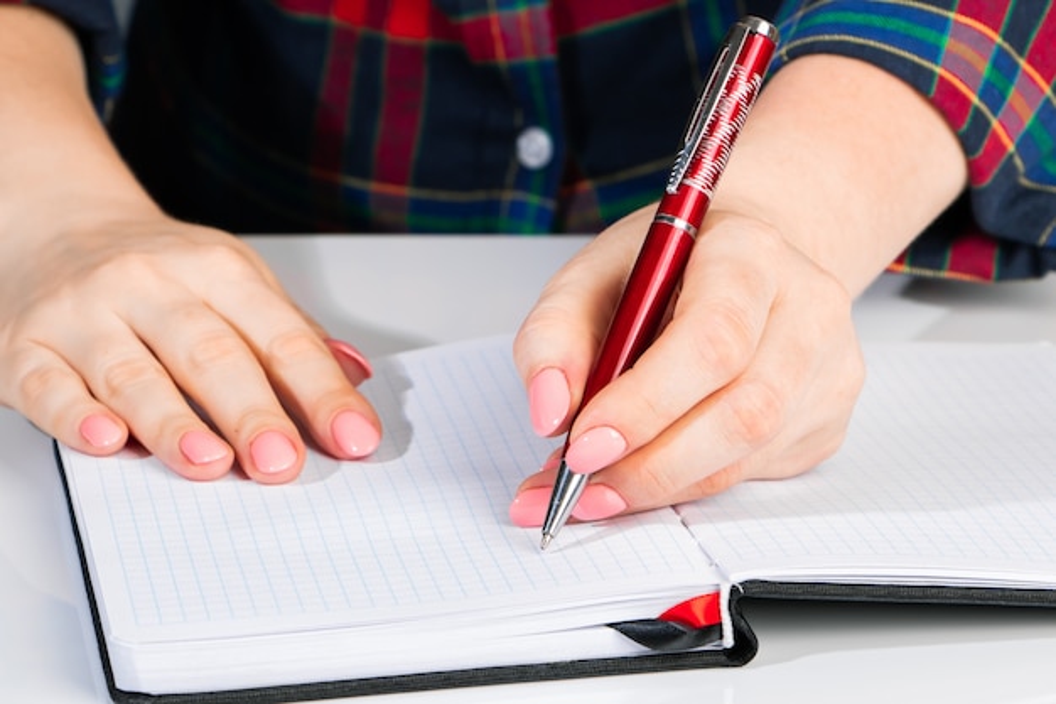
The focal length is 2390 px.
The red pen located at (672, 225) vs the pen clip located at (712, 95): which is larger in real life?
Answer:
the red pen
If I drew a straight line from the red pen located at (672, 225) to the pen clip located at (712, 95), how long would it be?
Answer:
1.3 in
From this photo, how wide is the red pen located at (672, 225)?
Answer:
0.4 in
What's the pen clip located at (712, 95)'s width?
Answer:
0.2 in
